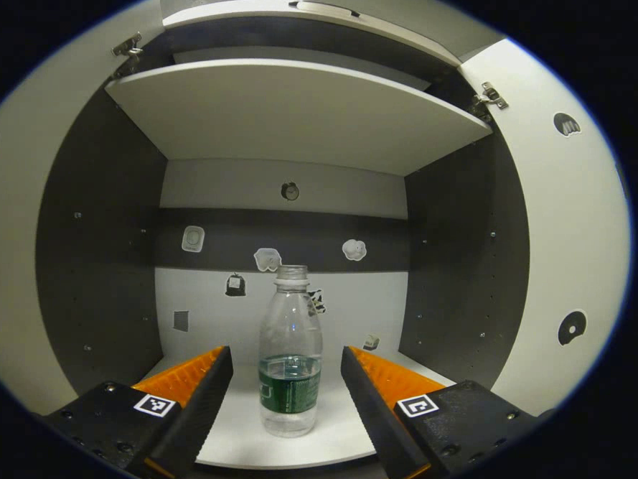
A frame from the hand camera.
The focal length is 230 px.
The spot at x=277, y=105 has a depth from the camera of 23.6 centimetres.
The distance between the camera and the bottle at pixel x=291, y=353 comes out to 17.3 centimetres.
The spot at x=399, y=328 is at a depth of 43.2 centimetres.
The camera sees the spot at x=214, y=261 at a depth of 34.7 centimetres.
The distance between the lens and the spot at x=319, y=210 is 40.8 centimetres.
